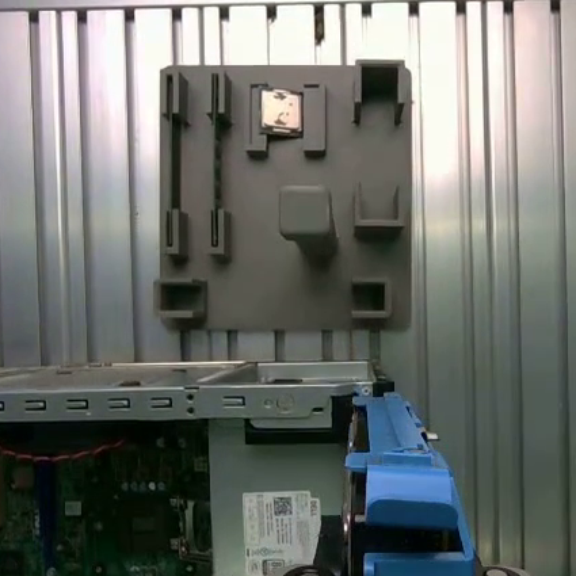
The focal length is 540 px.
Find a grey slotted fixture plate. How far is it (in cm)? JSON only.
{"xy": [285, 233], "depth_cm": 30.6}
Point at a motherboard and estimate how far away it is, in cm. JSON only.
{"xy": [83, 522], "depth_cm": 43.5}
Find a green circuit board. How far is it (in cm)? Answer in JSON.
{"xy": [119, 515], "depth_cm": 43.4}
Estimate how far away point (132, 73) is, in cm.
44.5
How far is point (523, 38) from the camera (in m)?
0.447
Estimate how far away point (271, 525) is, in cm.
29.4
